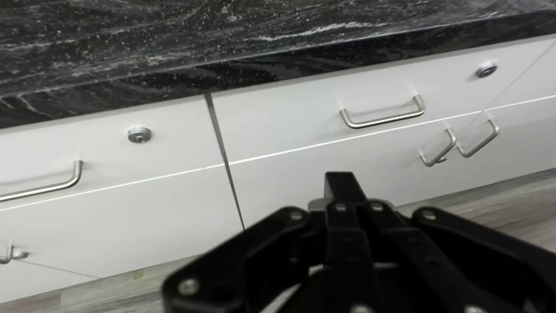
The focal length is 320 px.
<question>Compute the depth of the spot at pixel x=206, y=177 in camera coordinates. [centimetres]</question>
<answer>The depth is 47.7 centimetres.</answer>
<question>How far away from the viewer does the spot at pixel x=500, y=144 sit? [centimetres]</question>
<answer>65.4 centimetres or so.</answer>
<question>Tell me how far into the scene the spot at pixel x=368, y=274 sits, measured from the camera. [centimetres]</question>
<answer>Around 8.2 centimetres.</answer>
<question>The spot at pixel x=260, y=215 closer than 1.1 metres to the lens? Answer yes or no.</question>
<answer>yes</answer>
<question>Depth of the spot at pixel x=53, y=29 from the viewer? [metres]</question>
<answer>Its depth is about 0.274 metres.</answer>
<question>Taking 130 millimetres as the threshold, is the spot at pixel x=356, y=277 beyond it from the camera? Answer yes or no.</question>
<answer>no</answer>
